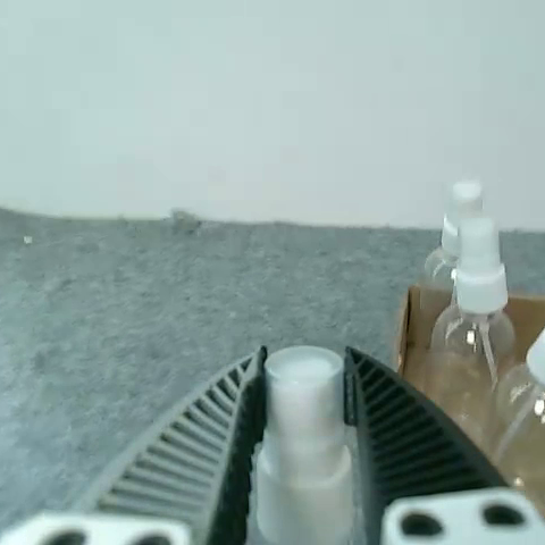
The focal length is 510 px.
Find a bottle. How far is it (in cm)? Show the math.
Position in the image: (472, 337)
Opposite edges: (439, 319), (513, 338)
Span in pixels = √((513 - 439)² + (338 - 319)²) = 76 px
Physical span ≈ 4.2 cm
Distance from the camera = focal length · physical span / span in pixels = 510 · 4.2 / 76 = 28.2 cm
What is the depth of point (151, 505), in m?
0.078
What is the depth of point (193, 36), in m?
0.447
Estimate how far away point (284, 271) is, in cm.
38.2
